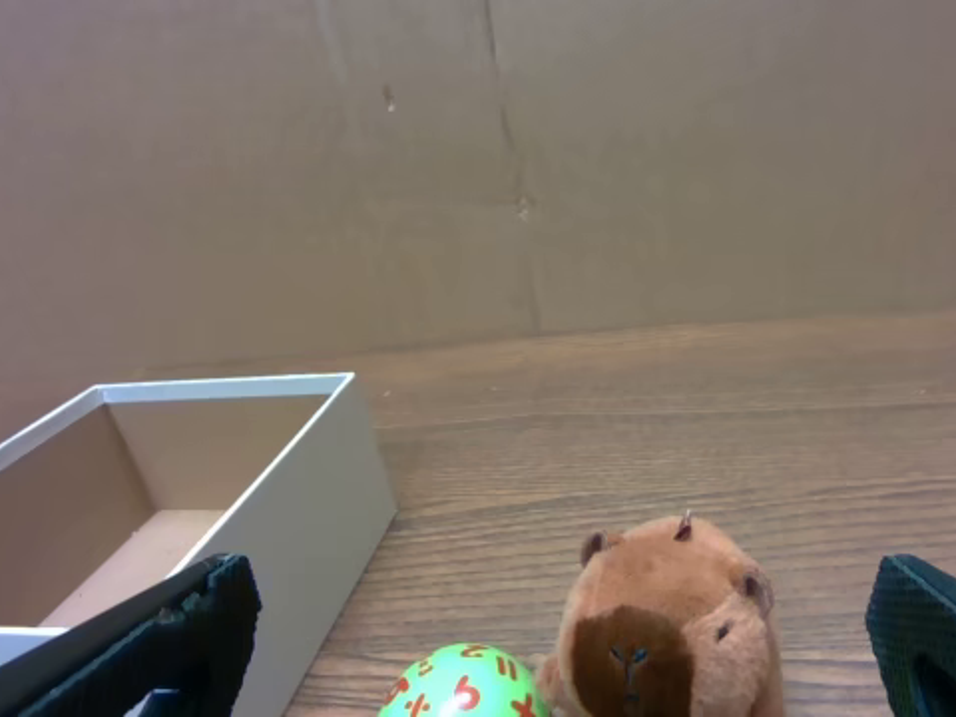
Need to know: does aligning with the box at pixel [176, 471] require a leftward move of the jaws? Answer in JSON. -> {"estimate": true}
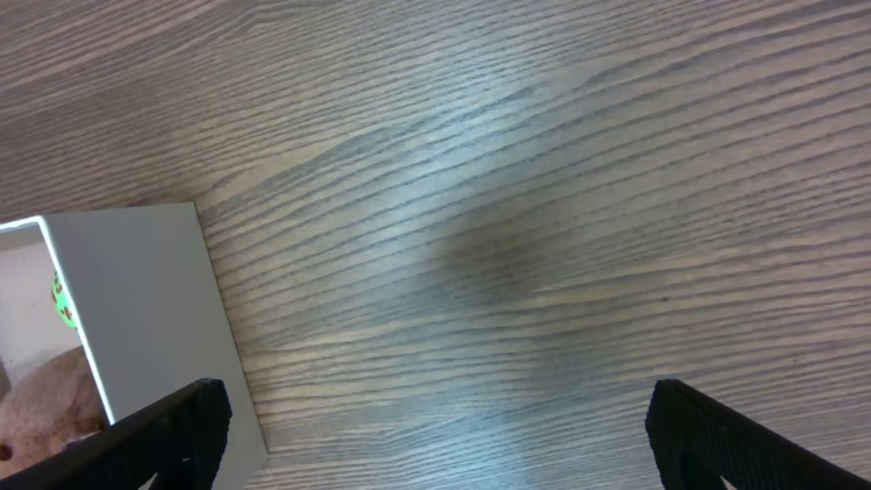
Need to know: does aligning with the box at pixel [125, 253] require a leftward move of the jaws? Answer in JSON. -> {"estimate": true}
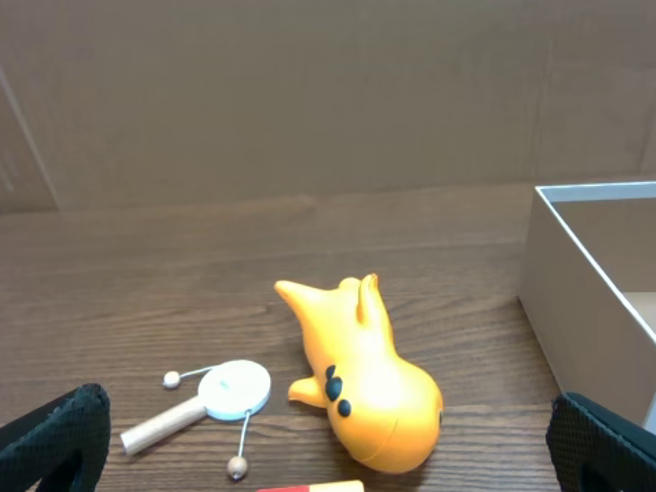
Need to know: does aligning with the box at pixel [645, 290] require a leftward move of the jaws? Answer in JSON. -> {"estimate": false}
